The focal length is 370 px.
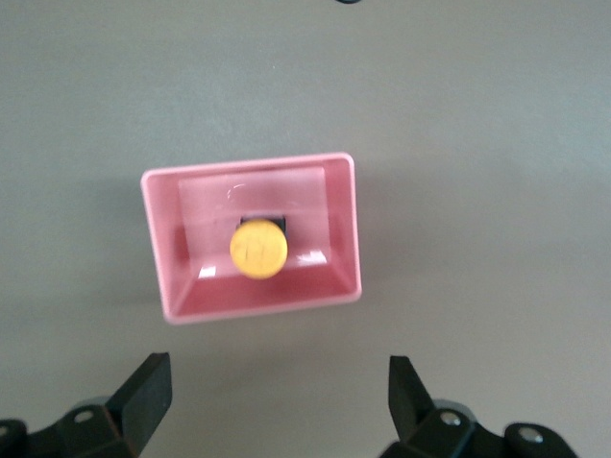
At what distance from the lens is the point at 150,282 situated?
1.061 feet

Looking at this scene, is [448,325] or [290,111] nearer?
[290,111]

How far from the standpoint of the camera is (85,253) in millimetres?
311

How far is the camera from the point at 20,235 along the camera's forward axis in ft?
0.99

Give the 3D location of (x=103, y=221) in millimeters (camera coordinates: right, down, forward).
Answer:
(-169, -6, 310)

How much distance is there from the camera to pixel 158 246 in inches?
9.97

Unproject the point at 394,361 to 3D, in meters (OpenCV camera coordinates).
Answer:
(0.034, 0.051, 0.142)

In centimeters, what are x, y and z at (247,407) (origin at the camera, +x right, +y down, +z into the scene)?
(-5.5, 17.1, 35.3)

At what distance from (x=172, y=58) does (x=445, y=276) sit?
310 millimetres

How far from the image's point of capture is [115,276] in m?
0.32

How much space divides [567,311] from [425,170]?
221mm

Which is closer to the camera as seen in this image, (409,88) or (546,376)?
(409,88)

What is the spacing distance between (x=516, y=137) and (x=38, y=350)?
18.50 inches

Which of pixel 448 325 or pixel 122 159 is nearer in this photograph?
pixel 122 159

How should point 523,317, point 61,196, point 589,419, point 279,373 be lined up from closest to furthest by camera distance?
point 61,196 → point 279,373 → point 523,317 → point 589,419

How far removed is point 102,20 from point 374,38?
217mm

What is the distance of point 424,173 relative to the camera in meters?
0.34

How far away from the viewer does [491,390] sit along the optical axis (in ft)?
1.27

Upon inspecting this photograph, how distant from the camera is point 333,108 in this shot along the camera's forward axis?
0.32 meters

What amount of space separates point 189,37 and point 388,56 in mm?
166

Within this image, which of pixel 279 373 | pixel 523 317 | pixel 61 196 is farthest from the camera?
pixel 523 317

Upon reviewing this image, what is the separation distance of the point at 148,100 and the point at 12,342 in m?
0.24

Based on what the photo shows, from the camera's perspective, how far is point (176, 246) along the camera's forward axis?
11.41 inches
